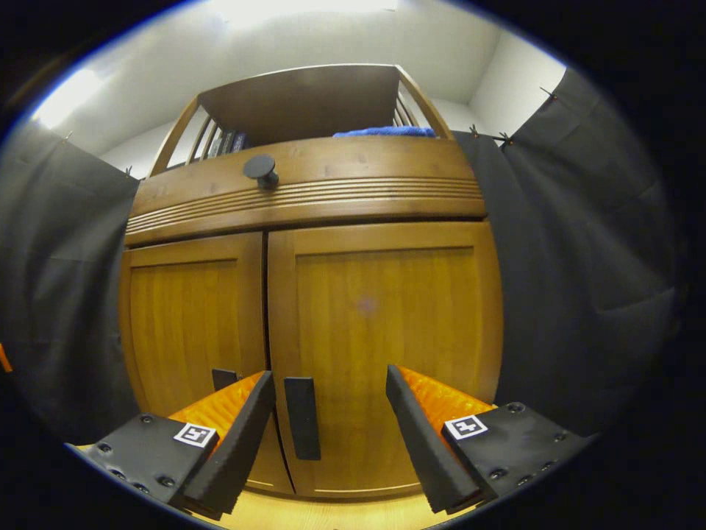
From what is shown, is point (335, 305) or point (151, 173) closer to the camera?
point (335, 305)

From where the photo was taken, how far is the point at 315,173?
275 millimetres

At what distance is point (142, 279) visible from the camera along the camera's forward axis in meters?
0.236

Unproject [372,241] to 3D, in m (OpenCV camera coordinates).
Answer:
(0.021, -0.028, 0.252)

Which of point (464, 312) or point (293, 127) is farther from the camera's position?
point (293, 127)

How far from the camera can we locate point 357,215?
25.8 centimetres

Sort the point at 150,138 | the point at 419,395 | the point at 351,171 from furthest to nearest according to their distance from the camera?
the point at 150,138
the point at 351,171
the point at 419,395

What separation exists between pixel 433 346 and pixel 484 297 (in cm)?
8.6

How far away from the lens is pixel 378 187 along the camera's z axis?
27.0 centimetres

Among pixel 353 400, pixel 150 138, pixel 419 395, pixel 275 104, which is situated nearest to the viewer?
pixel 419 395

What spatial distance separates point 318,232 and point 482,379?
280 mm

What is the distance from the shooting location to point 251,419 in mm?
84

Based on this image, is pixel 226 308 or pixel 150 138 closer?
pixel 226 308

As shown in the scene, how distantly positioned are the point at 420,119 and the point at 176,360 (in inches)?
54.36

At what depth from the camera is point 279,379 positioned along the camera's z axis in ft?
0.742

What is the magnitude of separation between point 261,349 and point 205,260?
13.9 cm

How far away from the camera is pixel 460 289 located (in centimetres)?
24.3

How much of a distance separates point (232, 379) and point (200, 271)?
0.152m

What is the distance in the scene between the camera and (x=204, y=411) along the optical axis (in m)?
0.076

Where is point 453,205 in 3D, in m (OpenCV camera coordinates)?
(0.126, -0.082, 0.263)

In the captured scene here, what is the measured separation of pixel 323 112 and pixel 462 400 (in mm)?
745

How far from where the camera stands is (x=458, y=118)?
3.168ft

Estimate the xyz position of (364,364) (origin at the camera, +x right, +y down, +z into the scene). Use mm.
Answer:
(15, 120, 230)
